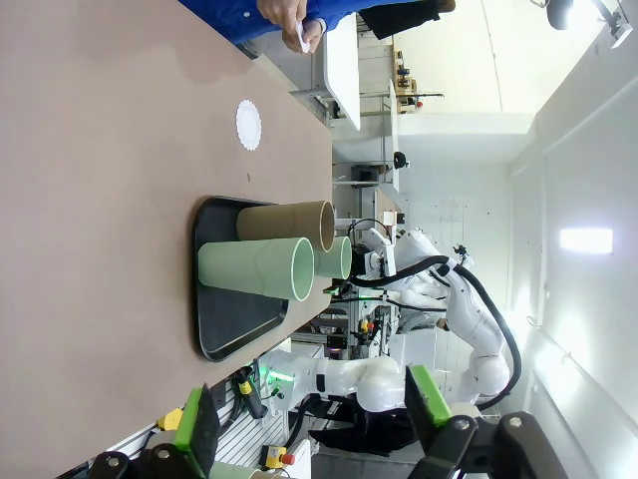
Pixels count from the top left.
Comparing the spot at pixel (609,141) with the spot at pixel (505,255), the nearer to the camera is the spot at pixel (609,141).
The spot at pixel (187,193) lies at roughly 47 centimetres from the camera.
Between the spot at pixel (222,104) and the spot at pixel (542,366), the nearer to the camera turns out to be the spot at pixel (222,104).
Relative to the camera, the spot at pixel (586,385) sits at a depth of 232 centimetres.
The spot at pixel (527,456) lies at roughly 7 centimetres from the camera.
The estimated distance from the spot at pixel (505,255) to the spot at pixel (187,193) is 491 centimetres.
